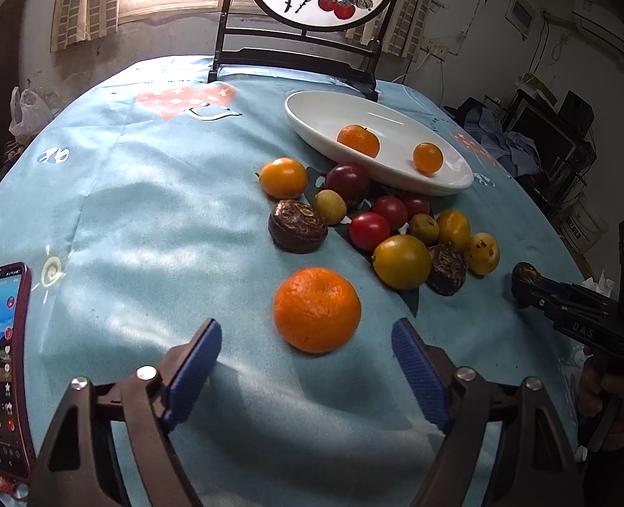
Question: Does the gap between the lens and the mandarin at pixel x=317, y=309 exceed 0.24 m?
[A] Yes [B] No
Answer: B

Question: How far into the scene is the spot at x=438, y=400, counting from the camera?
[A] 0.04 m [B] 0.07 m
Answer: B

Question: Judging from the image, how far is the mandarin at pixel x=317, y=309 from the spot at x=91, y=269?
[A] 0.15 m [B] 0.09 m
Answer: A

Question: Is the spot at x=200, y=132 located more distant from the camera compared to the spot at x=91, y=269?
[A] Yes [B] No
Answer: A

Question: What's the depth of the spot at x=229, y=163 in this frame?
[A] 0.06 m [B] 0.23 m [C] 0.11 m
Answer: B

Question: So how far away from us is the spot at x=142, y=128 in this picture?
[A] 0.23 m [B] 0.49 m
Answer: A

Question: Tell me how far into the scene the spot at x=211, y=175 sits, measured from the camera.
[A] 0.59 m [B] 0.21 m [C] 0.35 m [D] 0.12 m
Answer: B

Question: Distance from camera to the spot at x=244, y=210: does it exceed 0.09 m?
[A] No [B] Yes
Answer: B

